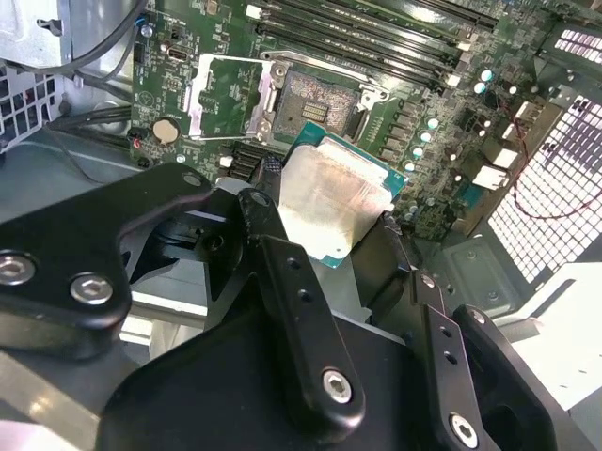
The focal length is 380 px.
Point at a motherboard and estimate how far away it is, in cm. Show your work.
Pixel: (417, 80)
Opposite edges: (133, 120), (507, 120)
Apparent span = 507 − 133 = 374 px
Actual span ≈ 30.3 cm
Distance = focal length × actual span ÷ apparent span = 380 × 30.3 ÷ 374 = 30.8 cm
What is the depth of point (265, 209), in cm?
10.7
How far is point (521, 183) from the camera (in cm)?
28.3
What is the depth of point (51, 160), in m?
0.301
